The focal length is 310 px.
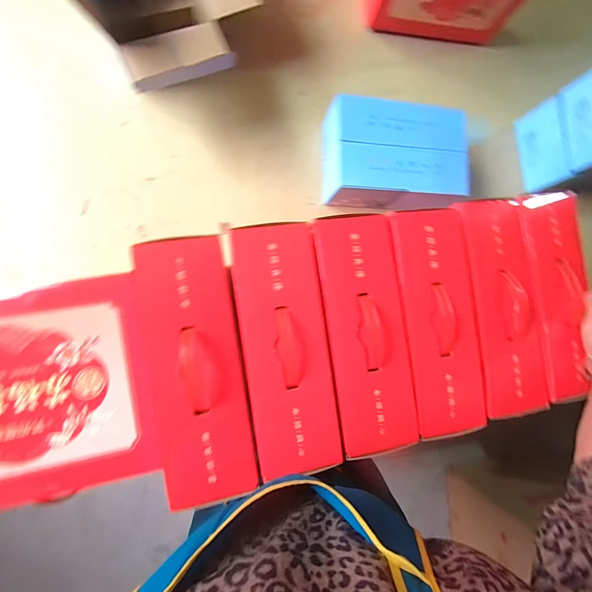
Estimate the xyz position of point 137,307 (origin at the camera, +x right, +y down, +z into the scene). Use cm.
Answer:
(-20.9, 1.5, 40.7)

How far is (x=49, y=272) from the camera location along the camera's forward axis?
0.609 m

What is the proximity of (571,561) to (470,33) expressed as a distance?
1.062 metres

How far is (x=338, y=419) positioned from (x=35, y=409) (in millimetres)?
396

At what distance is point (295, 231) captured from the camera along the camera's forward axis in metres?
0.431

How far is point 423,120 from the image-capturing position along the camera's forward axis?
26.33 inches

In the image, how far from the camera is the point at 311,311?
1.396 ft

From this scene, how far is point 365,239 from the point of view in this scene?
1.464 ft

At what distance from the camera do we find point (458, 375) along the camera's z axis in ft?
1.512

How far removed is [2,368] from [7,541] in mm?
1321

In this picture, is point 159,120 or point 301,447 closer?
point 301,447

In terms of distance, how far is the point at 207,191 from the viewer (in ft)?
2.261

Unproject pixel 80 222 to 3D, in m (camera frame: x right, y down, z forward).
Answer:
(-0.439, -0.150, 0.631)

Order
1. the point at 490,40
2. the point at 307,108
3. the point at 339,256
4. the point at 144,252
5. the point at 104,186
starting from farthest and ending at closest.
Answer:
the point at 490,40, the point at 307,108, the point at 104,186, the point at 339,256, the point at 144,252

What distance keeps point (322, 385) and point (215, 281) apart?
0.658 feet

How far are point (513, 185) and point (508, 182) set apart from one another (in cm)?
1.8

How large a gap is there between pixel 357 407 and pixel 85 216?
63.9cm

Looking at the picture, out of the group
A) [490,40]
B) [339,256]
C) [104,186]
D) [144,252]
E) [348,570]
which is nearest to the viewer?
[348,570]

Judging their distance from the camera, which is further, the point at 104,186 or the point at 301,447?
the point at 104,186

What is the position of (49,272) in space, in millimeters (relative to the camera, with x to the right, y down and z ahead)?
(-486, -46, 610)

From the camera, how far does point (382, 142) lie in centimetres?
64.3

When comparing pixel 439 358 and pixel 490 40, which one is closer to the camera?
pixel 439 358

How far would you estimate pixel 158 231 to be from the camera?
0.670m
